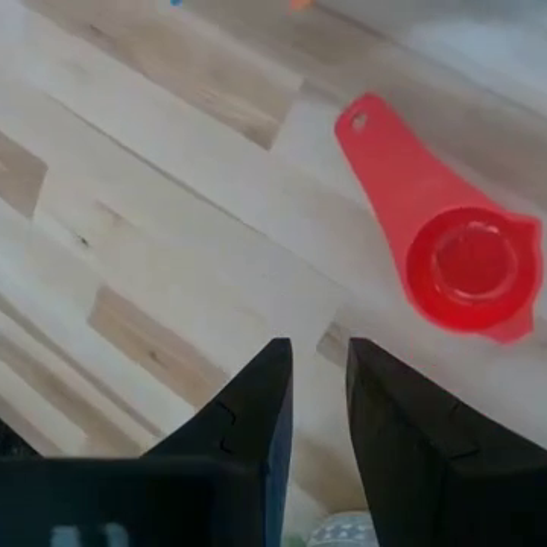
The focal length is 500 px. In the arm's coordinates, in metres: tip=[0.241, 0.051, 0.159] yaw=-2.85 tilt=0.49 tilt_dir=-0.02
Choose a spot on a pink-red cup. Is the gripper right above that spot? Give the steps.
Pink-red cup: pixel (467, 266)
Where the gripper would land: (438, 254)
Offset right in the image ≈ 0.013 m
Offset up in the image ≈ -0.006 m
Image right, in the arm's axes = (cos(yaw), sin(yaw)) = (cos(-2.85), sin(-2.85)) = (-0.958, -0.287)
Image up, in the arm's axes = (-sin(yaw), cos(yaw)) = (0.287, -0.958)
Move = offset right × image right + offset up × image up = 0.013 × (-0.958, -0.287) + (-0.006) × (0.287, -0.958) = (-0.014, 0.002) m
New position = tip + move = (0.241, 0.051) + (-0.014, 0.002) = (0.227, 0.053) m
Distance to move = √((-0.014)² + 0.002²) = 0.014 m
Lined up (within 0.02 m)? 0.014 < 0.02, so yes
